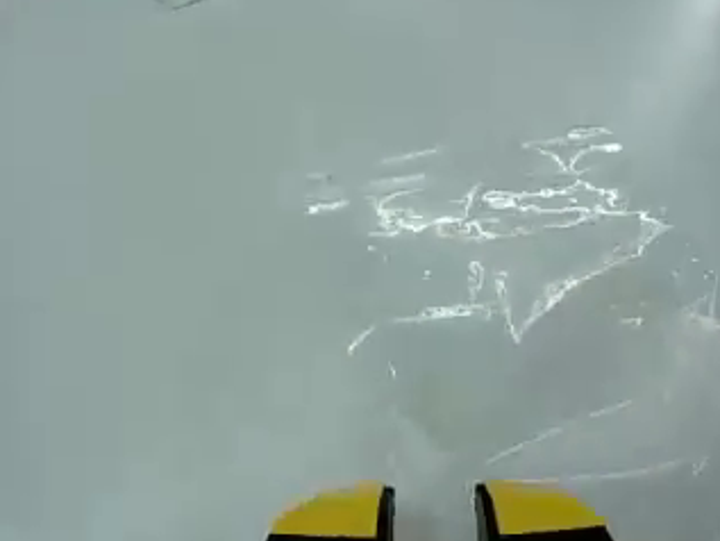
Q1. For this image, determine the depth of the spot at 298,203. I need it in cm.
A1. Approximately 21.2 cm

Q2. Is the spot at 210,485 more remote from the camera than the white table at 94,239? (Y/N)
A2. N

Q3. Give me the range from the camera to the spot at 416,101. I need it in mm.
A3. Approximately 253 mm

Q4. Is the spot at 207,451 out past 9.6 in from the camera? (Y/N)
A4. N

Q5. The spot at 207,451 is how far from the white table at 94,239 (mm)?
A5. Approximately 121 mm

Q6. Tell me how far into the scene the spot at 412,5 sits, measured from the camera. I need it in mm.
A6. Approximately 328 mm

